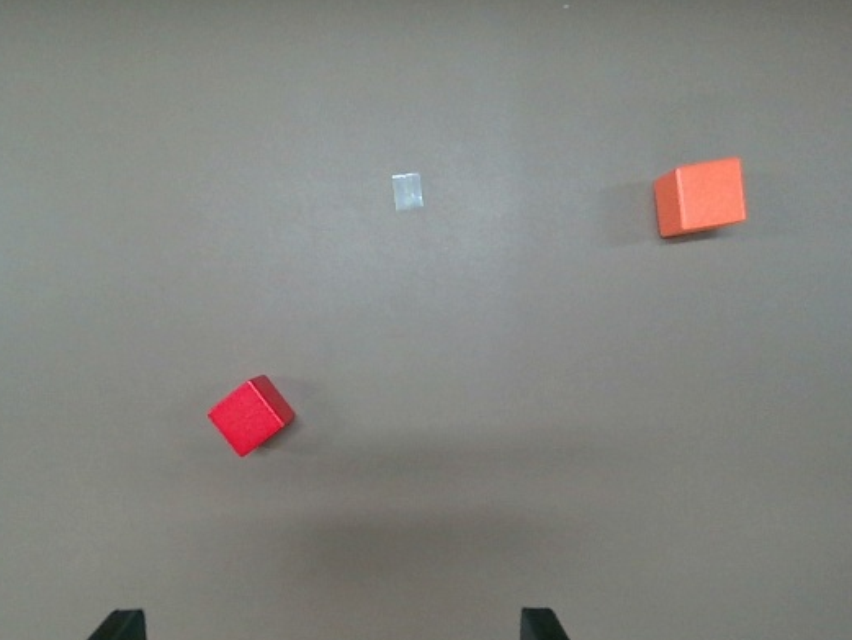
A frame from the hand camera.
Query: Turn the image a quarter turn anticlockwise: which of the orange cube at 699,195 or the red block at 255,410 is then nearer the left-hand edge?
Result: the orange cube
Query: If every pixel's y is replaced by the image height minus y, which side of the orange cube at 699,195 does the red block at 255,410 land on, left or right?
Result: left
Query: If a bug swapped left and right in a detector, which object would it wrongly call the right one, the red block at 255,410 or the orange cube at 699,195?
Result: the red block
